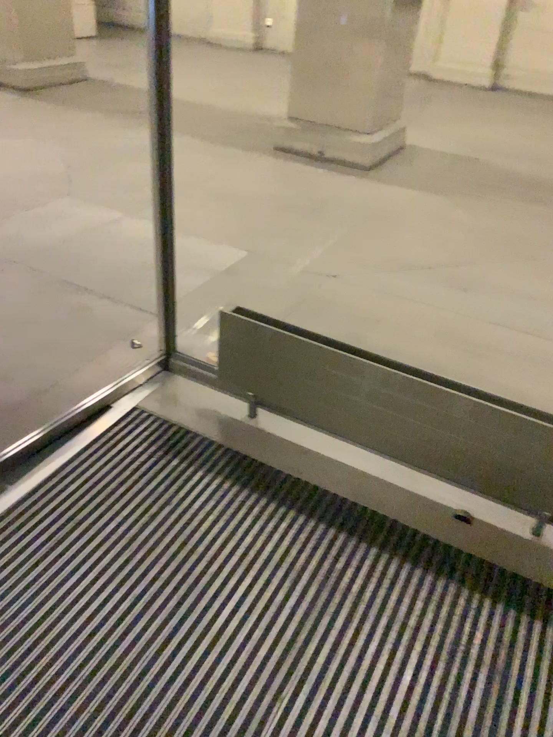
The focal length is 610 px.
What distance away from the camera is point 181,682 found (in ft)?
4.53

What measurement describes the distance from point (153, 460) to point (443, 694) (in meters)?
1.06

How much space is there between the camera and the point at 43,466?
189 cm

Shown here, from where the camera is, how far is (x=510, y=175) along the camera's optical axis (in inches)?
192

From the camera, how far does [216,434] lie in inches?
82.0

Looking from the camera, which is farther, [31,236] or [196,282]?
[31,236]

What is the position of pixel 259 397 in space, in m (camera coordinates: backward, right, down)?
(-2.15, -0.06, 0.13)

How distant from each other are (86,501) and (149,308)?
3.84 ft

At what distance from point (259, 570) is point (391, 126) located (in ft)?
13.2

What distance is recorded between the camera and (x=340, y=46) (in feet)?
14.5

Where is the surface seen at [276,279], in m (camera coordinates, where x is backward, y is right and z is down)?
(-3.09, 0.01, -0.41)

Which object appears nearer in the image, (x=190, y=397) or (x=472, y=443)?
(x=472, y=443)

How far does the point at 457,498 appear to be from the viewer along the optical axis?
192 cm

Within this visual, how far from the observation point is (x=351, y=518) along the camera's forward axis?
5.98ft

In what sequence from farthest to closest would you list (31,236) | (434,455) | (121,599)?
(31,236) > (434,455) > (121,599)

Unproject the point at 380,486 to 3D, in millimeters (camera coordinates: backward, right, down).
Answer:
(-1927, 331, 398)

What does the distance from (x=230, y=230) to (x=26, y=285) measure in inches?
47.5

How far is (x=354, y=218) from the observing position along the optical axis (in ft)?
12.6

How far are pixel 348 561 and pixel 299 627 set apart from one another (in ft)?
0.83

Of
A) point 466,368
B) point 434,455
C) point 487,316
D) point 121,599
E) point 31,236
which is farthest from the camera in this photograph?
point 31,236

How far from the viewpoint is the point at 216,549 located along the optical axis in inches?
66.7

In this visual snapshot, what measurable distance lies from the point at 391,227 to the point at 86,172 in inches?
83.4

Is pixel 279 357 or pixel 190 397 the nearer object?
pixel 279 357
